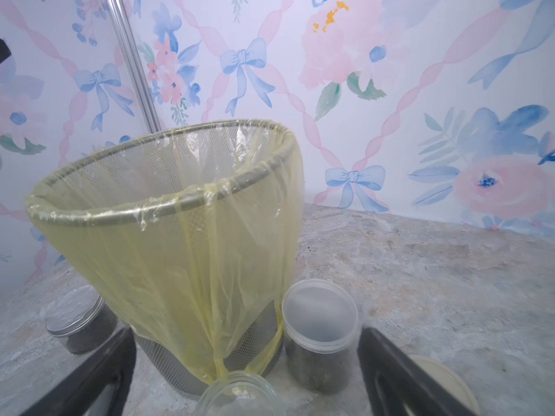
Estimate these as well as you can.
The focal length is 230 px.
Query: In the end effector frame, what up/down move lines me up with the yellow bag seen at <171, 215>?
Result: 0.7 in up.
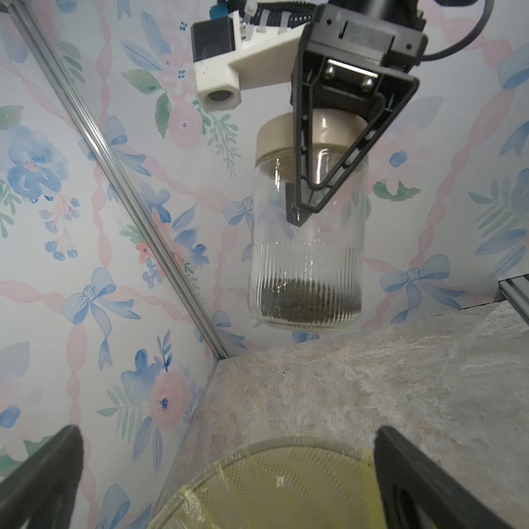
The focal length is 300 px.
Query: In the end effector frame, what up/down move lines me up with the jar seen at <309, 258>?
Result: 0.5 in up.
